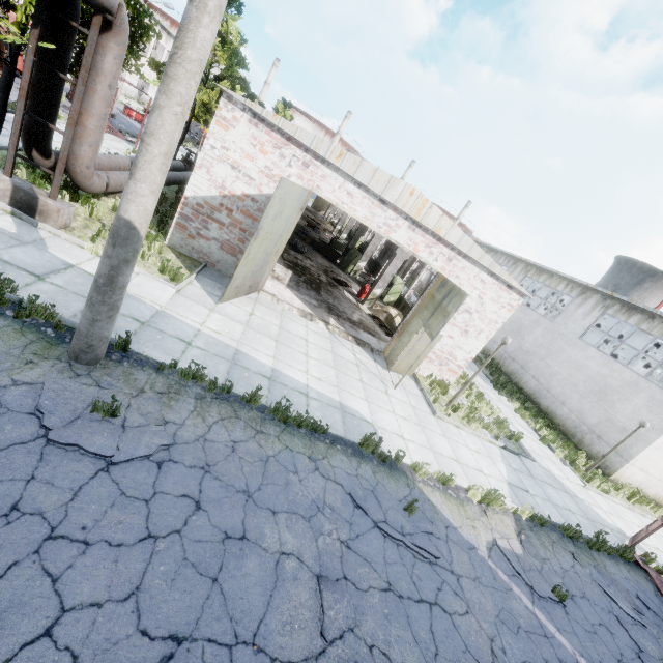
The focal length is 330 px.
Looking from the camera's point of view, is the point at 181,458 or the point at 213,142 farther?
the point at 213,142

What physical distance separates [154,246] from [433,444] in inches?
415

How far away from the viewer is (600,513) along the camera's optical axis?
12.2m

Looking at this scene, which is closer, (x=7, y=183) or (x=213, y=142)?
(x=7, y=183)

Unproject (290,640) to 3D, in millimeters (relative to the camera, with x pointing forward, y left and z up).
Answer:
(3824, 472, -3567)

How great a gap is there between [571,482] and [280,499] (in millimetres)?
13623

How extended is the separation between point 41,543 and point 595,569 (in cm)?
1202

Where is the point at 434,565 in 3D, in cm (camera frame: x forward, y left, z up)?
(592, -184, -417)

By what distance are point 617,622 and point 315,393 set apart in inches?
334

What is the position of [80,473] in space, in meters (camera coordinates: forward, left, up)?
(4.08, 3.09, -1.75)

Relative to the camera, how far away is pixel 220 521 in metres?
4.52

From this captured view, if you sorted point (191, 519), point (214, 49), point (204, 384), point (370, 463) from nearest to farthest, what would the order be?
point (191, 519), point (204, 384), point (370, 463), point (214, 49)

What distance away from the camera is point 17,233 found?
24.1 feet

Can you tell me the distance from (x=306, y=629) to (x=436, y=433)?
7.34 metres

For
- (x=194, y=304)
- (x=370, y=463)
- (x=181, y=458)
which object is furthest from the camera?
(x=194, y=304)

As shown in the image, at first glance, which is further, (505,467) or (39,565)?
(505,467)

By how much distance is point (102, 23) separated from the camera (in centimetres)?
714

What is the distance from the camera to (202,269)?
11109 millimetres

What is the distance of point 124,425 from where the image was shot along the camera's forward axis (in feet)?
16.2

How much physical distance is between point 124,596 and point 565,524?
11674 millimetres

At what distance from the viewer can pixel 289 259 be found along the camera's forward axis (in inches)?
720

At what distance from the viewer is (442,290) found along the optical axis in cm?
1154

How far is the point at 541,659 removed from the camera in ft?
18.0
